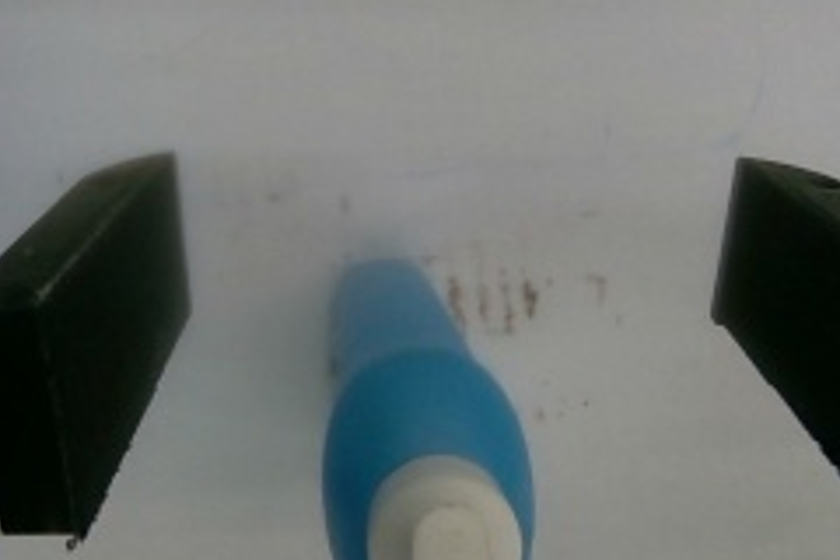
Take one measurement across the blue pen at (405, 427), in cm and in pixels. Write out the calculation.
Physical size ≈ 4.6 cm
Endpoints: (330, 427), (519, 427)
Size in pixels = 519 - 330 = 189 px
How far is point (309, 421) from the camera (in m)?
0.344
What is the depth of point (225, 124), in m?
0.337
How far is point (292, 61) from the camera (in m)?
0.338
